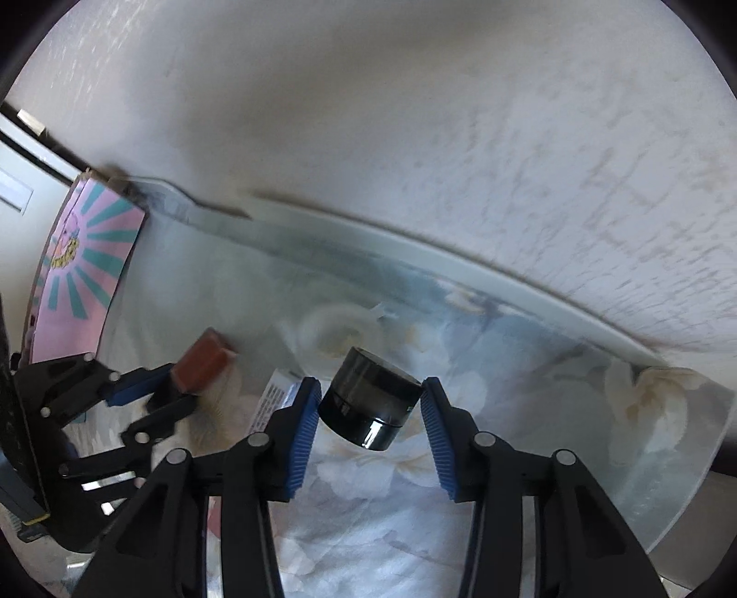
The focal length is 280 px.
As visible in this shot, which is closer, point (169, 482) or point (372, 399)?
point (169, 482)

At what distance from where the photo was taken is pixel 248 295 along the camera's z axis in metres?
0.189

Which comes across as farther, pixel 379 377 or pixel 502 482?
pixel 379 377

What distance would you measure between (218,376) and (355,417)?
129mm

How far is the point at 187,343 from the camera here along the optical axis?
197 millimetres

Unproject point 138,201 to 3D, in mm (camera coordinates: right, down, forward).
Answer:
(-268, -125, 236)

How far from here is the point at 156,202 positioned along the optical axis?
0.787 feet

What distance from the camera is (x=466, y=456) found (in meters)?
0.066

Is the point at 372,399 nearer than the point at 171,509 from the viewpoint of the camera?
No

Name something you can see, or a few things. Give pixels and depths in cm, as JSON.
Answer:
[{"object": "black jar", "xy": [368, 405], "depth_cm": 9.7}]

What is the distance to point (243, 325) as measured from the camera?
0.607ft

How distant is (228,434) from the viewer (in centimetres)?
16.2

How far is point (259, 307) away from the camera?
18.5 cm

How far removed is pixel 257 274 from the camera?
18.9cm

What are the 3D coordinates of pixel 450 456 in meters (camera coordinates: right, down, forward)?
(0.023, 0.041, 0.068)

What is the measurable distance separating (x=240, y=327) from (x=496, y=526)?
0.188 meters

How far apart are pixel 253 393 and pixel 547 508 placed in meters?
0.169
